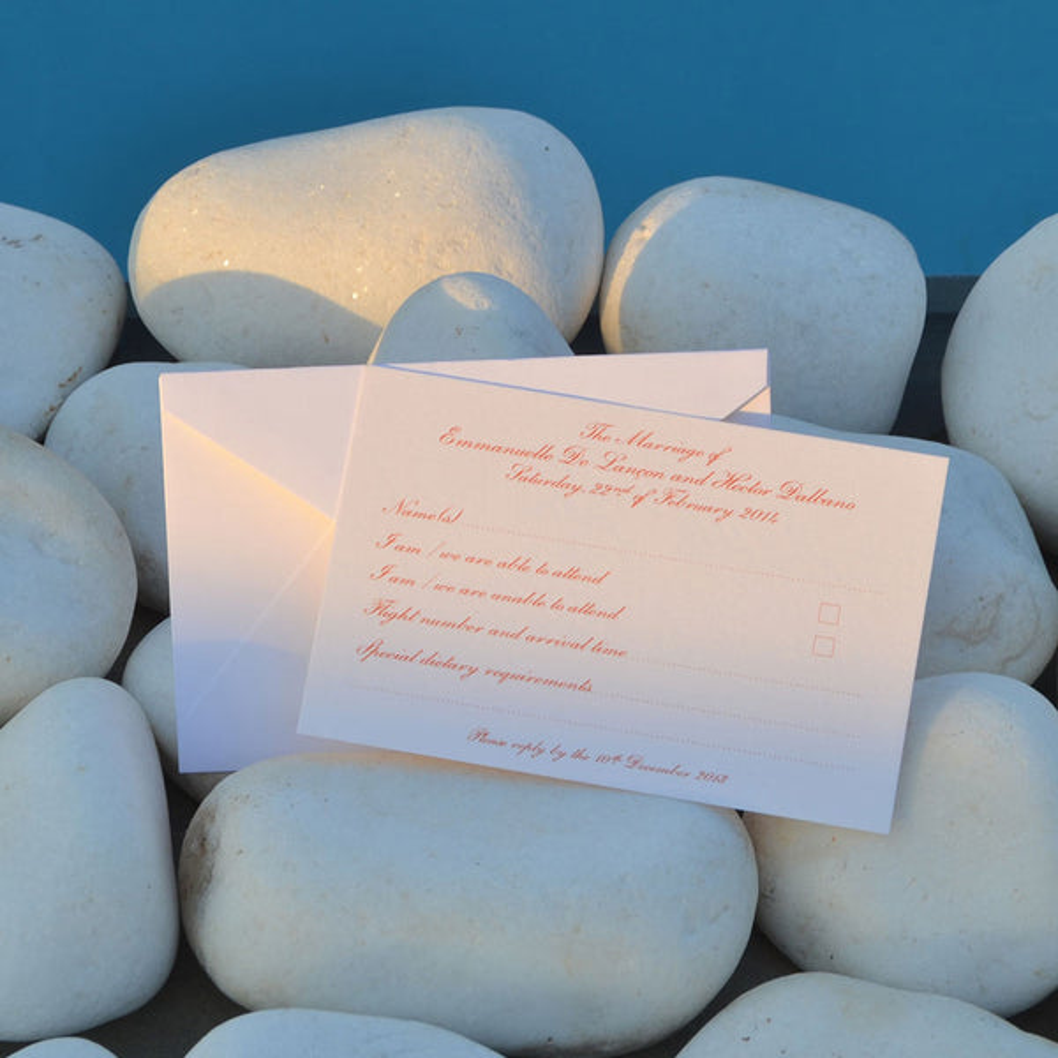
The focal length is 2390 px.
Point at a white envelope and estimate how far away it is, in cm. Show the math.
Location: (291, 508)
Endpoints: (175, 609), (757, 350)
Size in the image = sqrt((757 - 175)**2 + (609 - 350)**2) = 637 px
Physical size ~ 16.8 cm
Distance = focal length * physical size / size in the image = 2390 * 16.8 / 637 = 63.0 cm
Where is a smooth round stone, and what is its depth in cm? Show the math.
Location: (466, 898)
Endpoints: (180, 871), (746, 930)
Size in the image = sqrt((746 - 180)**2 + (930 - 871)**2) = 569 px
Physical size ~ 14.1 cm
Distance = focal length * physical size / size in the image = 2390 * 14.1 / 569 = 59.2 cm
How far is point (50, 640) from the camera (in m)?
0.648
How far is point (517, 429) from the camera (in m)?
0.614
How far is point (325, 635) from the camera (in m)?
0.615
